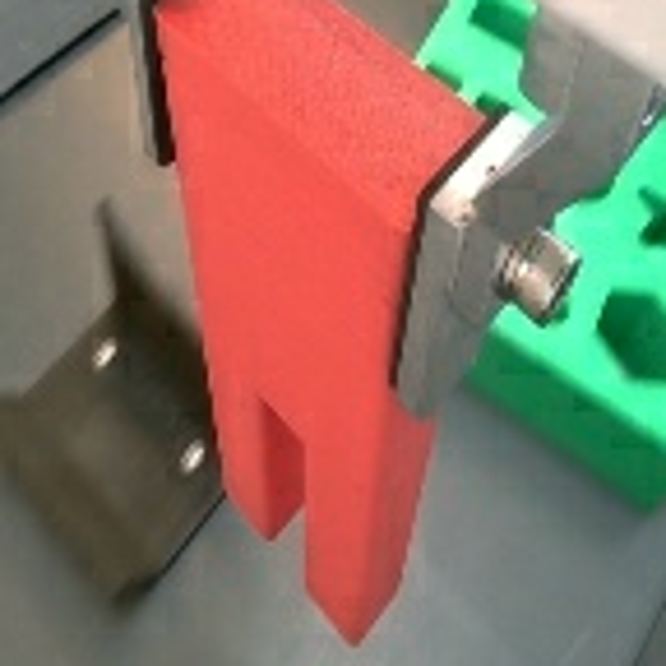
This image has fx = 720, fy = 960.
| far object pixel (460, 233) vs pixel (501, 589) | pixel (501, 589) |
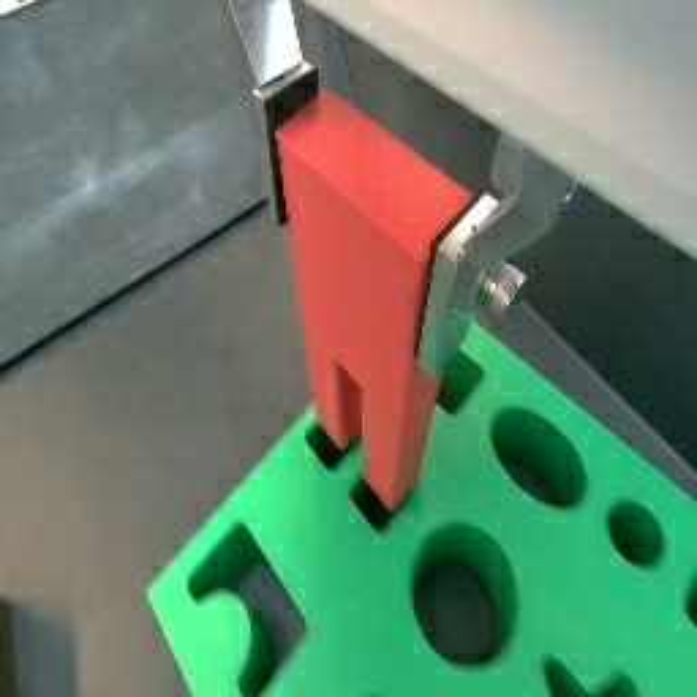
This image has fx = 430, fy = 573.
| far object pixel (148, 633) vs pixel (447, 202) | pixel (148, 633) |
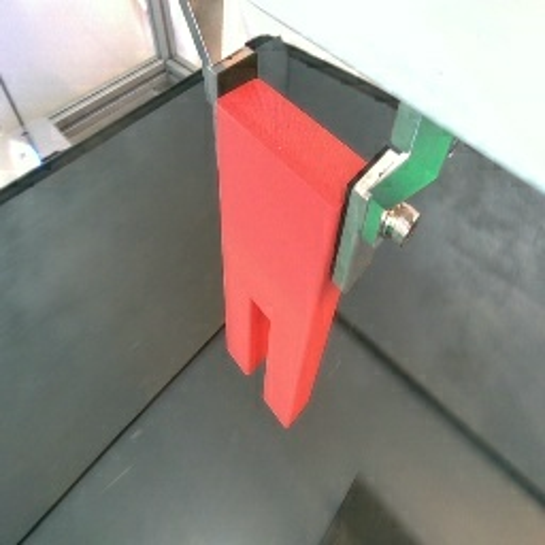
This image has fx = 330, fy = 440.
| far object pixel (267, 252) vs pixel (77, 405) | pixel (77, 405) |
